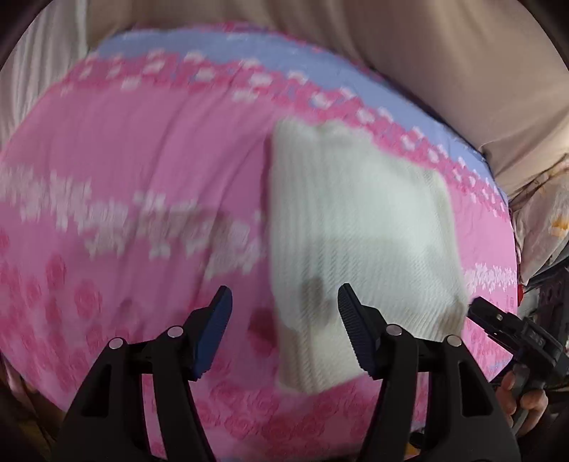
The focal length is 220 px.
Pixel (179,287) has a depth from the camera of 163 mm.
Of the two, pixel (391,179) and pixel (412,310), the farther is pixel (391,179).
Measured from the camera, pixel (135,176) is 183 mm away.
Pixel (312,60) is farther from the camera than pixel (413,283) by 198 mm.
